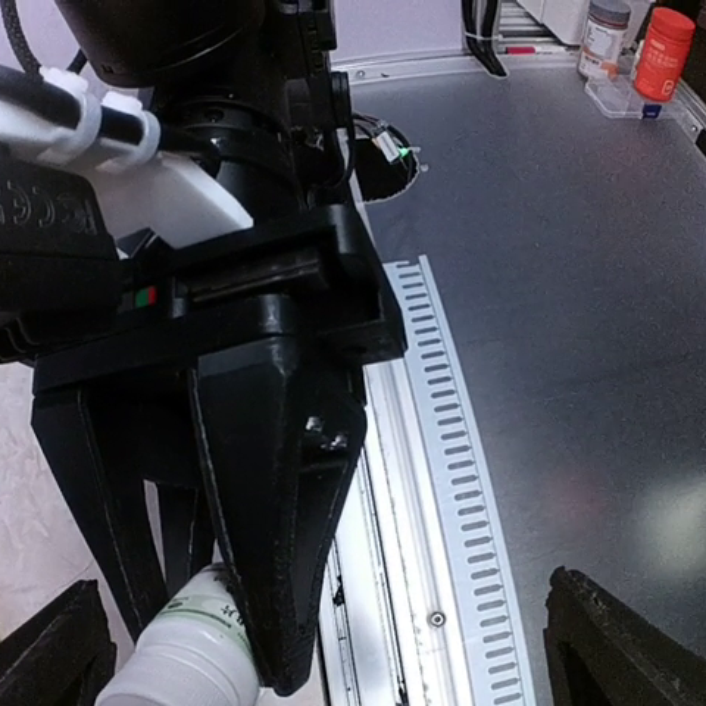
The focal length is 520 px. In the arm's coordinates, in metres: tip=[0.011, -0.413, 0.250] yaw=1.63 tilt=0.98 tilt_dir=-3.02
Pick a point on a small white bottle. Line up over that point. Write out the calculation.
Small white bottle: pixel (193, 661)
Where the gripper would land: (368, 619)
Gap right in the picture ≈ -0.025 m
Gap up in the picture ≈ -0.011 m
Picture right, in the arm's axes = (cos(yaw), sin(yaw)) = (cos(1.63), sin(1.63)) = (-0.059, 0.998)
Picture up, in the arm's axes = (-sin(yaw), cos(yaw)) = (-0.998, -0.059)
Move = gap right · picture right + gap up · picture up = -0.025 · (-0.059, 0.998) + (-0.011) · (-0.998, -0.059) = (0.012, -0.024) m
Target = tip + move = (0.011, -0.413) + (0.012, -0.024) = (0.023, -0.437) m
Distance to move = √(0.012² + (-0.024)²) = 0.027 m
Lined up before the move (within 0.02 m)? 0.027 ≥ 0.02, so no
